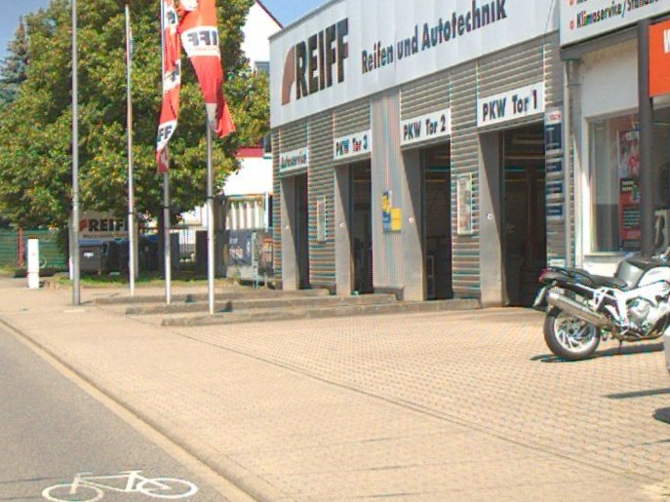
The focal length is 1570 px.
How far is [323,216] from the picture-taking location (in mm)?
39095

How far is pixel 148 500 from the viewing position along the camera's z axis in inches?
380

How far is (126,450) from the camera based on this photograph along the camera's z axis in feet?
39.1

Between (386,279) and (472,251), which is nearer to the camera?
(472,251)

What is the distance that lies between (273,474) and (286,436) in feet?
6.24

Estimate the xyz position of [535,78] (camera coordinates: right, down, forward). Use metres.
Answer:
(3.31, -2.71, 26.11)

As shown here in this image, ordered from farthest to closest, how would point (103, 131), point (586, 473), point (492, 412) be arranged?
1. point (103, 131)
2. point (492, 412)
3. point (586, 473)

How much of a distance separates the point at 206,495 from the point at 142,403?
4.98 m

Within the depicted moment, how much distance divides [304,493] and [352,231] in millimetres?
28323

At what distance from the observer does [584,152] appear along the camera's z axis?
24.4 metres

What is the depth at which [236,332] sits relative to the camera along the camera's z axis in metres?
24.2

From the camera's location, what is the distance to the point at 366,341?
20922 millimetres

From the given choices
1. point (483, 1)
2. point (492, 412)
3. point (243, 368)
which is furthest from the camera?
point (483, 1)

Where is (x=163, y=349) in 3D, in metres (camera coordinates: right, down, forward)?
(-2.37, 1.29, 21.65)

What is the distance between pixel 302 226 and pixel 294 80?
4.28 m

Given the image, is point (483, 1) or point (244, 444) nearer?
point (244, 444)

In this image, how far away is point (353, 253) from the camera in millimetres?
37662

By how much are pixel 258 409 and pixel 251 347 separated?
737cm

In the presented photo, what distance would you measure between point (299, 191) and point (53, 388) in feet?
86.1

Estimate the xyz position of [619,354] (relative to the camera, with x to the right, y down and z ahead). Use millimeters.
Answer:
(3027, 1042, 16807)

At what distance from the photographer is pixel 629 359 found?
53.7 ft

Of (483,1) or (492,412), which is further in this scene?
(483,1)

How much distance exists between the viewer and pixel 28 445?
1230cm
